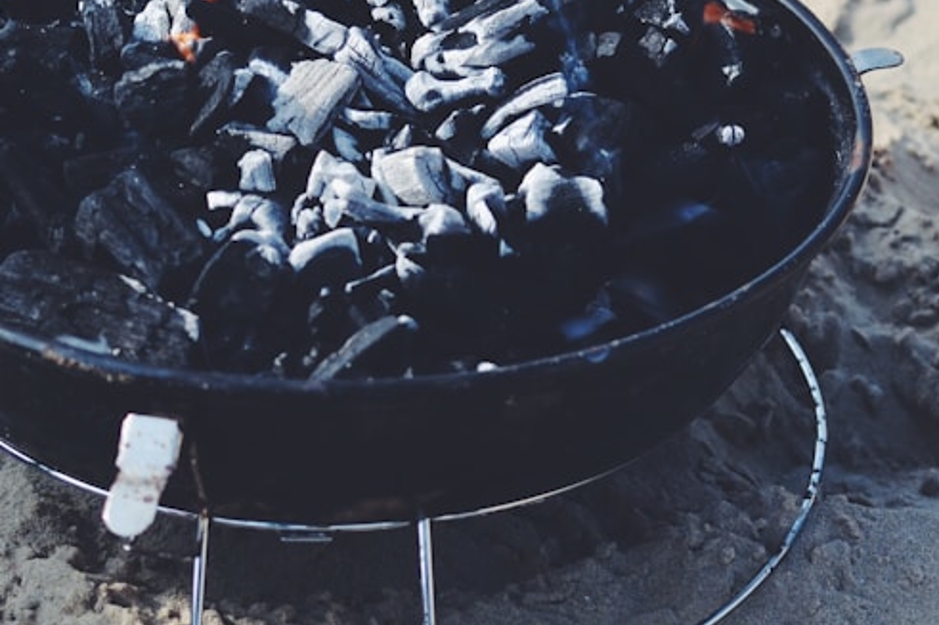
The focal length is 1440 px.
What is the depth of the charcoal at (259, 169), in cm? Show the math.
Edge pixels: (258, 149), (258, 193)
Real size ≈ 6.6 cm
Size in the image = 193 - 149 = 44 px
Depth = focal length · real size / size in the image = 1440 · 6.6 / 44 = 216.0 cm
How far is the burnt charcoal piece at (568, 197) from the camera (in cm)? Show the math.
Edge pixels: (519, 197), (604, 197)
Real size ≈ 12.1 cm
Size in the image = 604 - 519 = 85 px
Depth = focal length · real size / size in the image = 1440 · 12.1 / 85 = 205.0 cm
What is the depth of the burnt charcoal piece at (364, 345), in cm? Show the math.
Edge pixels: (309, 378), (417, 323)
Real size ≈ 15.5 cm
Size in the image = √((417 - 309)² + (378 - 323)²) = 121 px
Depth = focal length · real size / size in the image = 1440 · 15.5 / 121 = 184.5 cm
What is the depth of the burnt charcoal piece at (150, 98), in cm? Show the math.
Edge pixels: (113, 96), (197, 96)
Real size ≈ 12.8 cm
Size in the image = 197 - 113 = 84 px
Depth = focal length · real size / size in the image = 1440 · 12.8 / 84 = 219.4 cm
